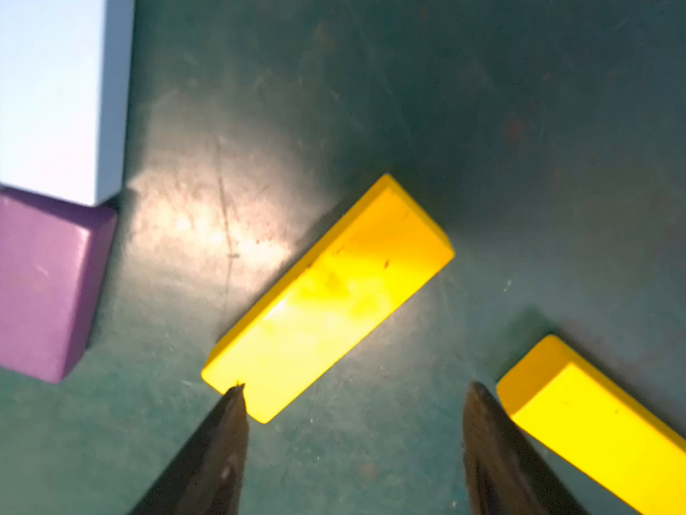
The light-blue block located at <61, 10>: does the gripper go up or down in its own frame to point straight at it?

Up

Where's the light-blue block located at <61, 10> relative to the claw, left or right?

Left

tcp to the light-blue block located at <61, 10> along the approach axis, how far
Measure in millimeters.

44 mm

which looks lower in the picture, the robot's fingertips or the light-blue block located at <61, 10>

The robot's fingertips

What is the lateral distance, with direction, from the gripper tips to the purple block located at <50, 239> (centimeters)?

9.1 cm to the left

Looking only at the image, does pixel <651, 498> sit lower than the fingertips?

Yes

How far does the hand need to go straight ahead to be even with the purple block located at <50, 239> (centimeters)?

3.6 cm

